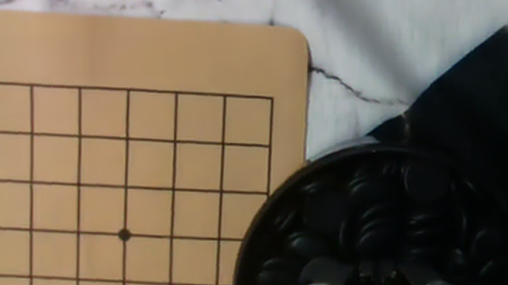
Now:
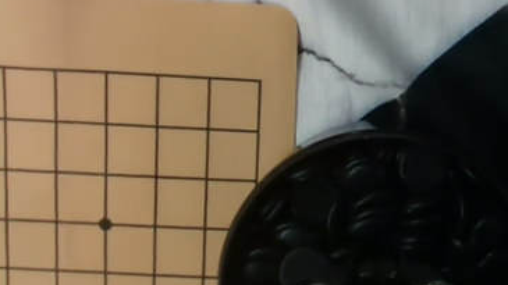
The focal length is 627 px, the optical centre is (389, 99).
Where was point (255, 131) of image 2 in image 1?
[267, 146]
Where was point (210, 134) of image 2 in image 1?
[225, 148]
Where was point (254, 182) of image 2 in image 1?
[265, 195]
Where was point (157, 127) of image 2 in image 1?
[175, 141]
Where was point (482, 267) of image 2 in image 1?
[482, 275]
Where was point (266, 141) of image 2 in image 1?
[277, 155]
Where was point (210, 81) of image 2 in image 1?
[226, 98]
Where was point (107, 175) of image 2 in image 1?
[127, 188]
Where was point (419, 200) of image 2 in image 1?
[423, 211]
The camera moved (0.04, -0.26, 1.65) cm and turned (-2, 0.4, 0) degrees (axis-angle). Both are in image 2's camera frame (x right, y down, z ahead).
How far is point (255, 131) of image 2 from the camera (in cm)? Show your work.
In image 1: (267, 146)
Lens distortion: small
Corrected for the turn = (267, 146) rotated by (2, -0.4, 0) degrees = (263, 124)
Shift in x = 263 - 255 = 8 px, too small to triangulate
Depth by eye ≈ 29.1 cm
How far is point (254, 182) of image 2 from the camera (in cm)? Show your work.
In image 1: (265, 195)
Lens distortion: small
Corrected for the turn = (265, 195) rotated by (2, -0.4, 0) degrees = (261, 173)
Shift in y = 173 - 182 = -9 px, too small to triangulate
Depth by eye ≈ 29.4 cm
